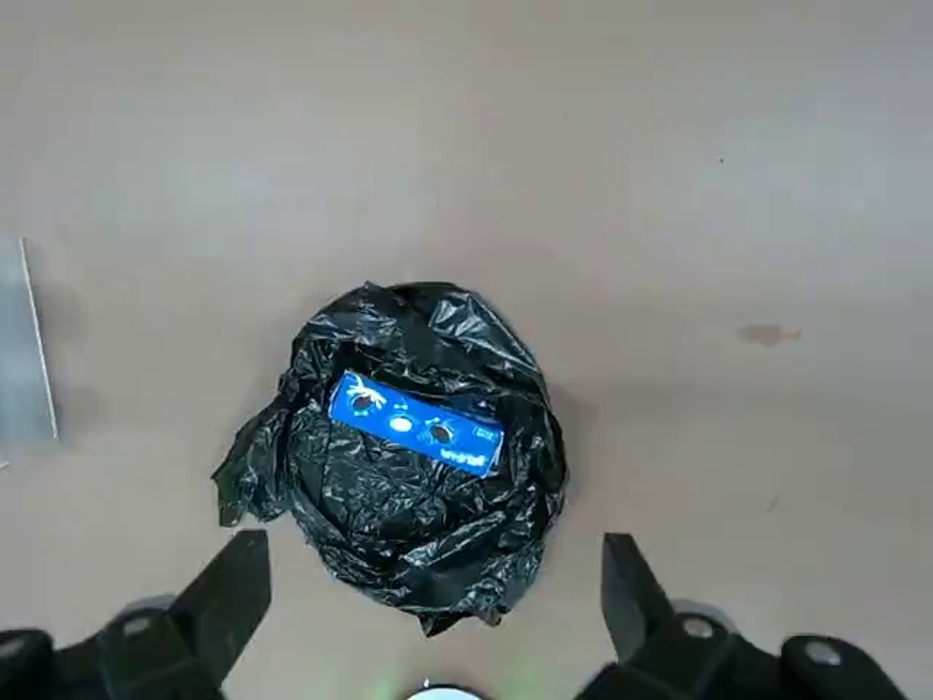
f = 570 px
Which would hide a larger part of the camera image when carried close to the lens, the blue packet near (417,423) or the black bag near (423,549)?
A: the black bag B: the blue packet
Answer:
A: the black bag
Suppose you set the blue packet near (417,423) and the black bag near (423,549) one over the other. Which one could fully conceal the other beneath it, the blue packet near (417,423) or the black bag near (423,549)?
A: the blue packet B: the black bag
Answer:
B: the black bag
